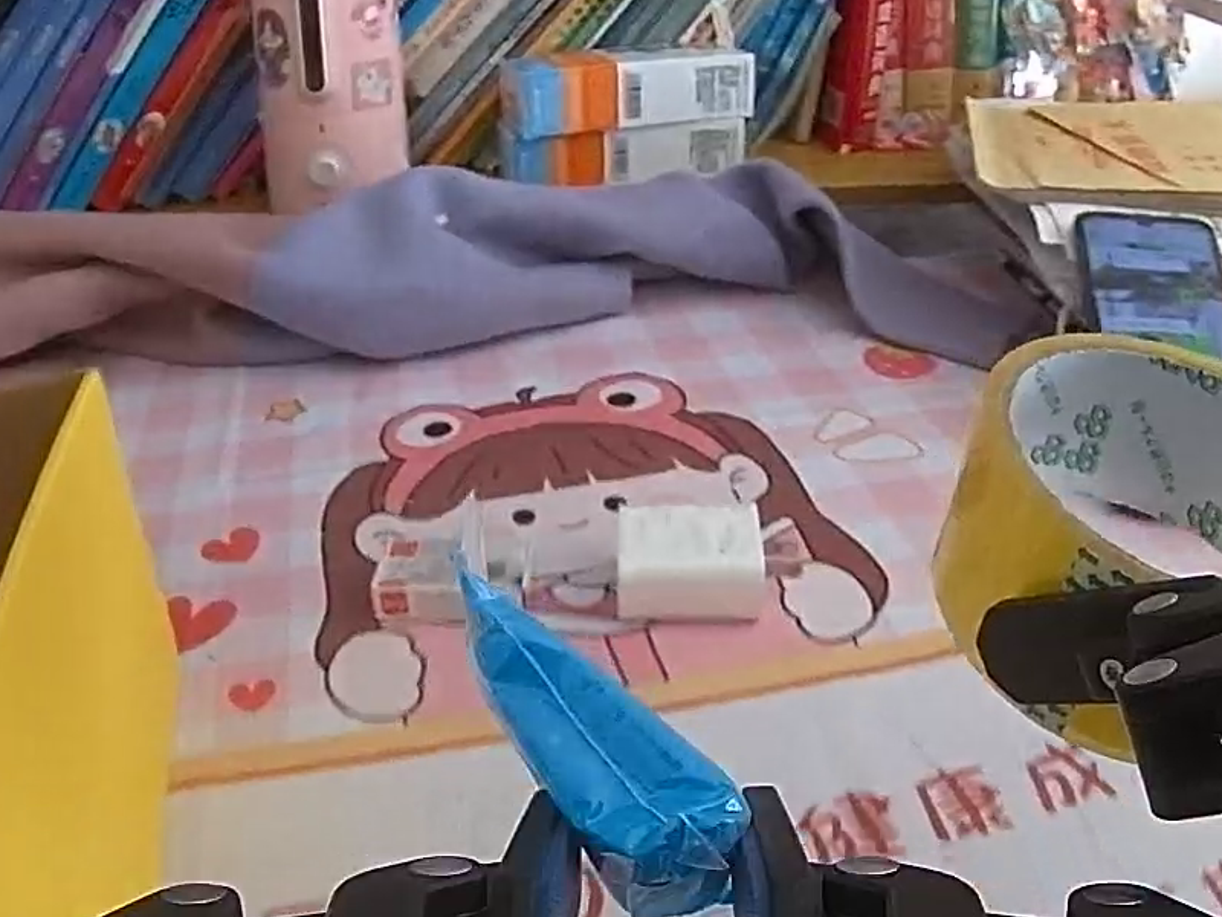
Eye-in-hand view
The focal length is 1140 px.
Which side edge of the image is the white charger block at pixel [682, 558] not nearer to than the pink cylinder at pixel [326, 0], left or right? Answer: left
Which image half, right or left, should the arm drop a lid in so it shares a side with the pink cylinder at pixel [326, 0]? Answer: left
In a photo editor, should I drag the phone right or left to bring it horizontally closer to the blue packet at pixel [657, 813]? Answer: left
Which of the white charger block at pixel [682, 558] or the phone would come nearer the other if slid leftward in the camera's view? Answer: the phone
If the rule is 'grab the blue packet at pixel [657, 813] unless it is closer to the camera than the phone', should the blue packet at pixel [657, 813] be grabbed? Answer: no
Would the blue packet at pixel [657, 813] need a longer hook than the white charger block at pixel [682, 558] to pull it in to the camera? Answer: no
